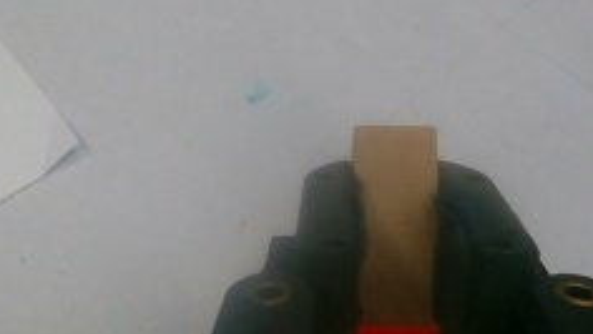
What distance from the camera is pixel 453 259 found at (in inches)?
3.33

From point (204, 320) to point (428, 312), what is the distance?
11.3cm

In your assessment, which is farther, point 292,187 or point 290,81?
point 290,81

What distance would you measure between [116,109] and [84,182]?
0.114 ft

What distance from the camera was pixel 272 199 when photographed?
0.21m

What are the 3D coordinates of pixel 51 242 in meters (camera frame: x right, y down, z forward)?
(-0.087, 0.027, 0.203)

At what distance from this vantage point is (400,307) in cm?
9.5

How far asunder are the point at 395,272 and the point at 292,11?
192 millimetres

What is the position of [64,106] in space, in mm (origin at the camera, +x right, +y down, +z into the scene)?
(-94, -24, 234)

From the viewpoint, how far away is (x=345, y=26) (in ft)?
0.85

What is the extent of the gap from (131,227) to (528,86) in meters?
0.18

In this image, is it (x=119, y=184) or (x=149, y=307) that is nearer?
(x=149, y=307)

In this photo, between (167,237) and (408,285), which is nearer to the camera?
(408,285)

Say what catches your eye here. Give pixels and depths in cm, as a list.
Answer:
- small wooden stamp (395, 187): 10.2 cm

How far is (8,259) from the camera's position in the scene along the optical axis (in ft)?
0.66

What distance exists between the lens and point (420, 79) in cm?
24.4

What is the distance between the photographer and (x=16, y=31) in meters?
0.26

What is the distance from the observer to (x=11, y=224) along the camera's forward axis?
20.7cm
